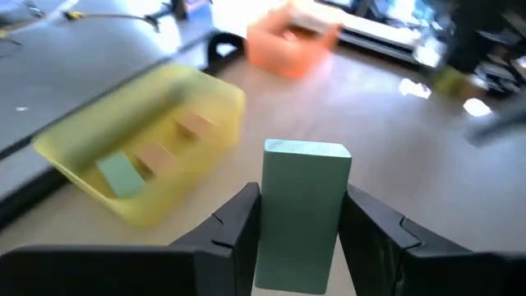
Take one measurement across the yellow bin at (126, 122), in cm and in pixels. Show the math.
Actual span ~ 13.8 cm
Edges: (111, 92), (198, 180)
Span in pixels = sqrt((198 - 111)**2 + (180 - 92)**2) = 124 px
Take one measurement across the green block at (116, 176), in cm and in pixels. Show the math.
Actual span ~ 2.9 cm
Edges: (108, 183), (132, 166)
Span in pixels = sqrt((132 - 108)**2 + (183 - 166)**2) = 29 px
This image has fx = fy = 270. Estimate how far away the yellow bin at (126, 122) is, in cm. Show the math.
Distance from the camera = focal length * actual span / span in pixels = 270 * 13.8 / 124 = 30.0 cm
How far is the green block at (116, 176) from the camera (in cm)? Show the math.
Distance from the camera = focal length * actual span / span in pixels = 270 * 2.9 / 29 = 27.0 cm
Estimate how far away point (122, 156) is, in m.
0.292
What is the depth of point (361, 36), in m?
0.563
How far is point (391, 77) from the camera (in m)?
0.485
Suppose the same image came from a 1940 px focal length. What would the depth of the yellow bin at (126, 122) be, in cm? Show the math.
Distance from the camera = focal length * actual span / span in pixels = 1940 * 13.8 / 124 = 215.9 cm
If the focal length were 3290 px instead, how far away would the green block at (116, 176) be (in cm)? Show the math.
Distance from the camera = focal length * actual span / span in pixels = 3290 * 2.9 / 29 = 329.0 cm
